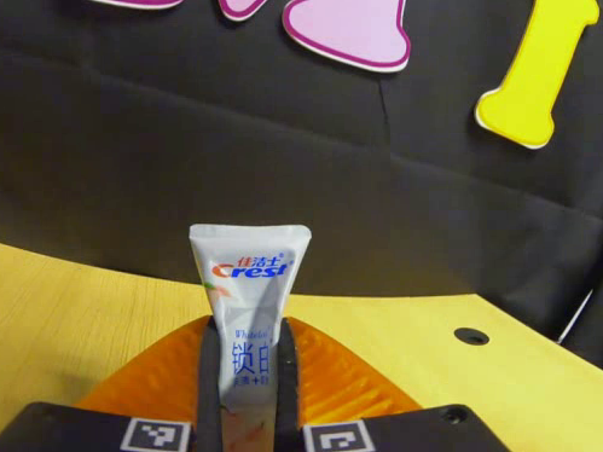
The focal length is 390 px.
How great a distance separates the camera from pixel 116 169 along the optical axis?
1.191 feet

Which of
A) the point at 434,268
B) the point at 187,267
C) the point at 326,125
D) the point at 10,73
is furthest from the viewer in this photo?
the point at 434,268

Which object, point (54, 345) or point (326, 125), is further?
point (326, 125)

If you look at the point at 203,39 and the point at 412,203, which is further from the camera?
the point at 412,203

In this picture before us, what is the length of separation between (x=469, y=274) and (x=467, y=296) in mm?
79

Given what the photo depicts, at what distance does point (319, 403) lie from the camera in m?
0.093

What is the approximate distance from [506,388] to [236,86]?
50.4cm

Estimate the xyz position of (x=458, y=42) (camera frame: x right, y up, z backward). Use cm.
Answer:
(20.0, 23.8, -39.4)

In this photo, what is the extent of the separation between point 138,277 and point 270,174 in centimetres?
22.9

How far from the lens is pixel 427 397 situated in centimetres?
35.7

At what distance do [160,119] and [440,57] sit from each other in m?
0.329

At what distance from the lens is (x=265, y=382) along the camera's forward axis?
0.383 feet

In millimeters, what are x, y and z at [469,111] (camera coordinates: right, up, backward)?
(221, 154, -446)

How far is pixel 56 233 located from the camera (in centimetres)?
39.7

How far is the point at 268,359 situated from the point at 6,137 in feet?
1.231

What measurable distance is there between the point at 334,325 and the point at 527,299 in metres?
0.500

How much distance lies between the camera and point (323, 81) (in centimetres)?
37.1

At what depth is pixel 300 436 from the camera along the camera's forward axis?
0.250 feet

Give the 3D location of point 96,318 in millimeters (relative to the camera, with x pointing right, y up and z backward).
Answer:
(-204, -118, -351)

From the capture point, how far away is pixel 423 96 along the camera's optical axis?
41.5 cm

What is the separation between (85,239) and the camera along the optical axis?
1.345 feet

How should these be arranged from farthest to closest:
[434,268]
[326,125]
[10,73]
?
[434,268]
[326,125]
[10,73]

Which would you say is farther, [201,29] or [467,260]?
[467,260]
